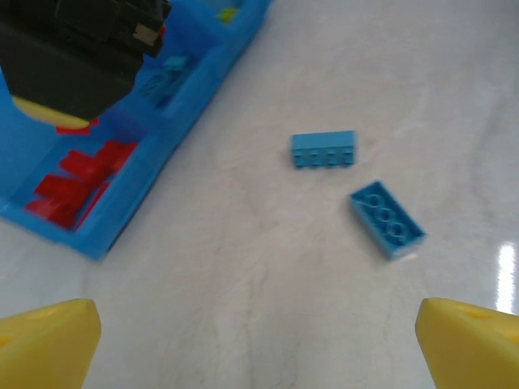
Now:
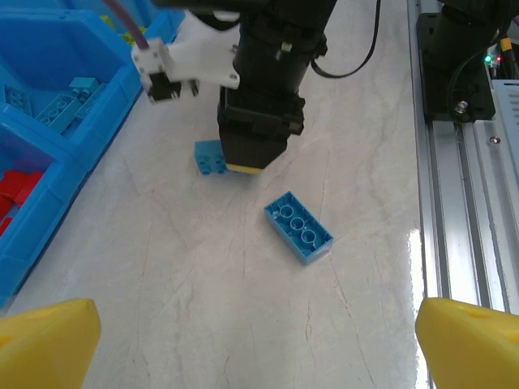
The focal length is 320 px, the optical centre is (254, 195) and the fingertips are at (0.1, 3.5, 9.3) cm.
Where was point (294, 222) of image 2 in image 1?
[380, 213]
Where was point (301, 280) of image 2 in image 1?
[383, 276]
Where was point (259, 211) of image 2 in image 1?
[343, 198]
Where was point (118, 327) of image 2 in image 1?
[193, 295]
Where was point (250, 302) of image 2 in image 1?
[326, 291]
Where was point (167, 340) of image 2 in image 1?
[238, 315]
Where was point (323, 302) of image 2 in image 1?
[406, 302]
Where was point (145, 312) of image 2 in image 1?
[219, 285]
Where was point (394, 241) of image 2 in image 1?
[498, 246]
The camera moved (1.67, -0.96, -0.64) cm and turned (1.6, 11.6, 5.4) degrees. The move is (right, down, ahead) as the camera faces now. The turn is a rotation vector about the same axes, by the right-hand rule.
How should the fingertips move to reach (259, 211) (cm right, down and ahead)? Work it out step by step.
In image 1: (343, 198)
Lens distortion: small
Without the rotation = (343, 198) rotated by (-1.6, -11.6, -5.4) degrees = (276, 202)
Parallax in x = 276 − 259 = 17 px
Pixels from centre = 276 − 254 = 22 px
Depth = (focal length × move right − pixels from centre × move ahead) / parallax = (320 × 1.67 − 22 × (-0.64)) / 17 = (534.4 − (-14.08)) / 17 = 548.48 / 17 = 32.3 cm
Right of the camera = (x − centre x) × depth / focal length = (259 − 254) × 32.3 / 320 = 0.5 cm
Down from the camera = (y − centre y) × depth / focal length = (211 − 195) × 32.3 / 320 = 1.6 cm
From the fingertips = (right, down, depth) − fingertips = (0.5, 1.6, 32.3) − (0.1, 3.5, 9.3) = (0.4, -1.9, 23.0) cm
Is that point where the fingertips would close? no
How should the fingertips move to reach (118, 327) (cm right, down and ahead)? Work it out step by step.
In image 1: (193, 295)
Lens distortion: small, but the point shifts too little to triangulate reliably
Depth by eye ≈ 28.4 cm
Right of the camera ≈ -12.2 cm
Down from the camera ≈ 11.8 cm
From the fingertips = (right, down, depth) − fingertips = (-12.2, 11.8, 28.4) − (0.1, 3.5, 9.3) = (-12.3, 8.3, 19.1) cm
Is that point where the fingertips would close? no
